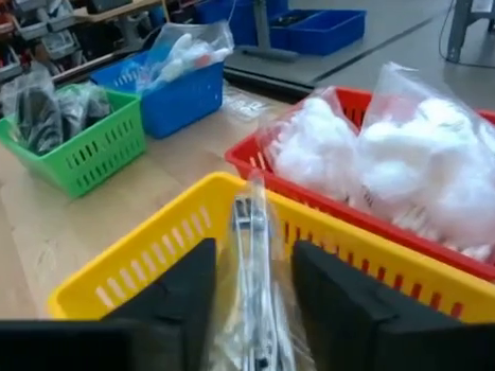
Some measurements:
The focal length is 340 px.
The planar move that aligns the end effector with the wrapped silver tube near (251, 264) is 0.0 cm left and 0.3 cm down.
